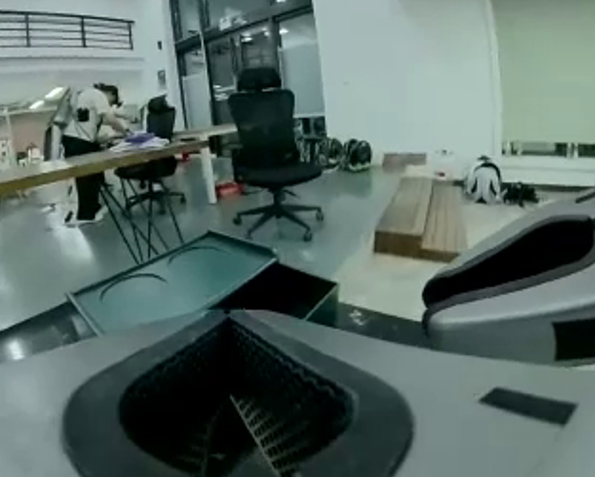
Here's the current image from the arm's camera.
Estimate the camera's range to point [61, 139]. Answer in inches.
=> 67.8 in, roughly.
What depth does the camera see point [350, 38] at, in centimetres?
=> The camera is 350.7 cm from point [350, 38].
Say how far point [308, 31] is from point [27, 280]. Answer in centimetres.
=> About 497.7 cm.
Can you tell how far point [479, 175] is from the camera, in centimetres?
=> That's 328.6 cm.
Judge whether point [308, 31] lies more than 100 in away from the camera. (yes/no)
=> Yes.
